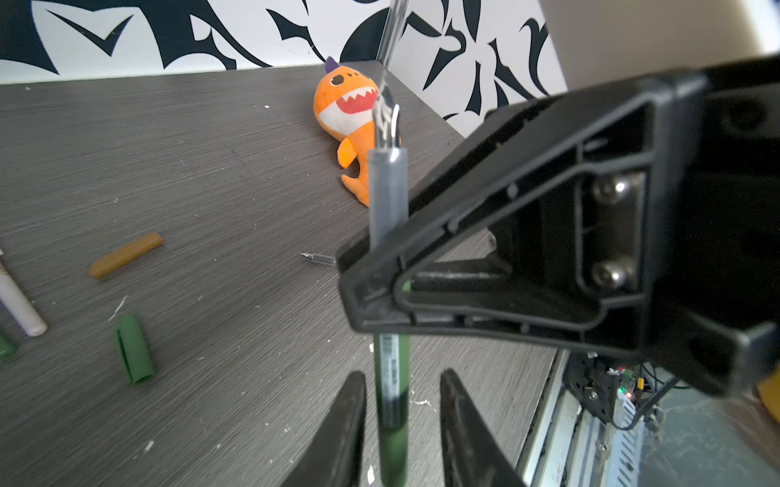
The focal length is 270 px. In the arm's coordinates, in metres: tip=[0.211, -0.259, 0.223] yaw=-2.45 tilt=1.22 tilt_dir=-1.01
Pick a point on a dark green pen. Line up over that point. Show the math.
Dark green pen: at (393, 380)
Spot straight below the gripper: (397, 389)
Gap right in the image: about -0.008 m
Gap up in the image: about -0.001 m
Image right, in the arm's axes = (cos(yaw), sin(yaw)) = (cos(-2.45), sin(-2.45)) = (-0.770, -0.638)
Image up, in the arm's axes = (-sin(yaw), cos(yaw)) = (0.638, -0.770)
Move = gap right * image right + gap up * image up = -0.008 * (-0.770, -0.638) + (-0.001) * (0.638, -0.770) = (0.006, 0.006) m
Goal = tip + move = (0.211, -0.259) + (0.006, 0.006) = (0.217, -0.253) m
Distance to move = sqrt(0.006^2 + 0.006^2) = 0.008 m
Lined up to begin with (within 0.02 m)? 0.008 < 0.02, so yes
